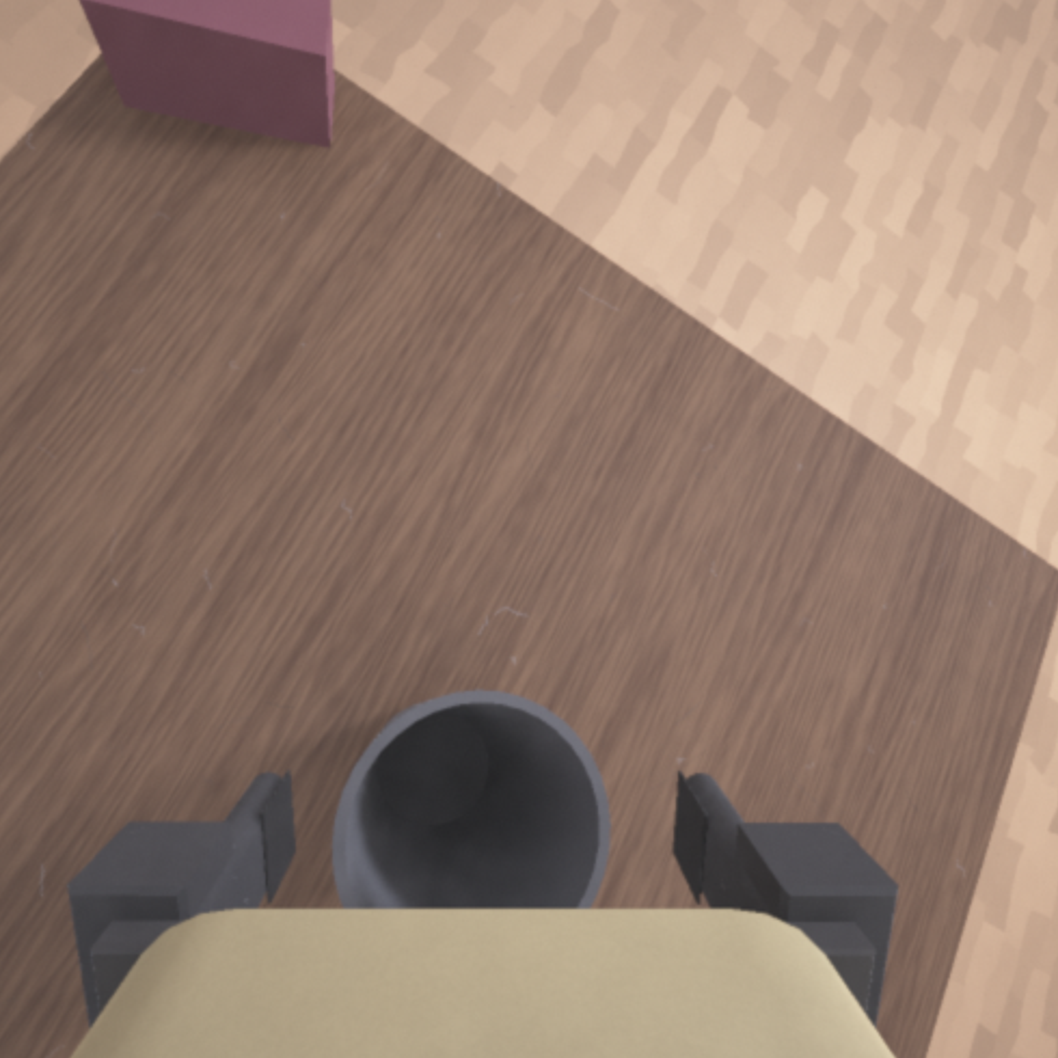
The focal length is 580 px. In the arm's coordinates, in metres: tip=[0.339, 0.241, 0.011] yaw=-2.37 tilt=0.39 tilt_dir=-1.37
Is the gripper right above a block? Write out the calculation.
Block: pixel (216, 44)
Spot straight below the gripper: (432, 745)
Offset right in the picture ~ -0.084 m
Offset up in the picture ~ 0.248 m
Picture right, in the arm's axes = (cos(yaw), sin(yaw)) = (cos(-2.37), sin(-2.37)) = (-0.717, -0.697)
Picture up, in the arm's axes = (-sin(yaw), cos(yaw)) = (0.697, -0.717)
Move = offset right * picture right + offset up * picture up = -0.084 * (-0.717, -0.697) + 0.248 * (0.697, -0.717) = (0.233, -0.119) m
Goal = tip + move = (0.339, 0.241) + (0.233, -0.119) = (0.572, 0.122) m
Length of the move = sqrt(0.233**2 + (-0.119)**2) = 0.262 m
Lined up (within 0.02 m)? 0.262 >= 0.02, so no
